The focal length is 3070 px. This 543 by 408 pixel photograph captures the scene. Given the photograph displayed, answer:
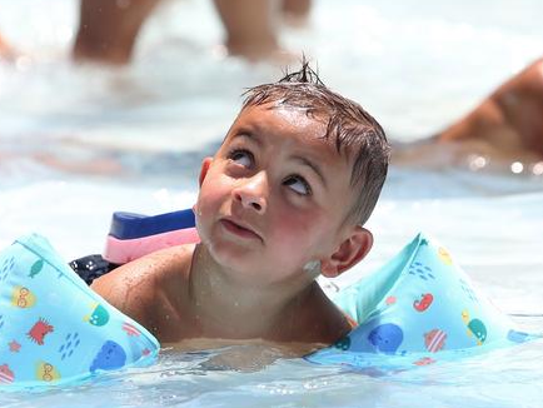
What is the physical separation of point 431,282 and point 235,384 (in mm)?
827

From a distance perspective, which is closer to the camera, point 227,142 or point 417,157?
point 227,142

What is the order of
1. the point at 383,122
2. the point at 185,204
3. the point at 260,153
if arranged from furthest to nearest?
the point at 383,122 > the point at 185,204 > the point at 260,153

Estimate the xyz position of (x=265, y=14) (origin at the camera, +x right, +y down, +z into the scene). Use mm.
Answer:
(-23, -772, 12509)

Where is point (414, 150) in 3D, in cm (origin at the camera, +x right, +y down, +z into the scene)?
(46, -17, 991)

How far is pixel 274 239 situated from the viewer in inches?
237

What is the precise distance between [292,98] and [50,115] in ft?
17.9

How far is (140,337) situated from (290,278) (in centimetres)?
36

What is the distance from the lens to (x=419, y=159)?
978 cm

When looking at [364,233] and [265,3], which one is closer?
[364,233]

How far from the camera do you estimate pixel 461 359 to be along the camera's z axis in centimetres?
648

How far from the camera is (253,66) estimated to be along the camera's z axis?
499 inches

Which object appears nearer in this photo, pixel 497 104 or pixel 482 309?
pixel 482 309

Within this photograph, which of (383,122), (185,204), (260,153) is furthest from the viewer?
(383,122)

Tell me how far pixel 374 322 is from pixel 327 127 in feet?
1.98

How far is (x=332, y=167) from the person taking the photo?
20.0 ft

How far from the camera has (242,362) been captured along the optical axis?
20.6 feet

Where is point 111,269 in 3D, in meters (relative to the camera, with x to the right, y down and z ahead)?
(-0.36, 0.15, 7.02)

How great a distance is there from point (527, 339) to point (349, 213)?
0.65 meters

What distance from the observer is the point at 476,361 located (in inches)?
254

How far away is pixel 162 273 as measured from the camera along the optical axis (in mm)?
6566

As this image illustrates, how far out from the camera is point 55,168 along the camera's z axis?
9.80 metres

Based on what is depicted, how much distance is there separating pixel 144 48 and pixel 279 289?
309 inches
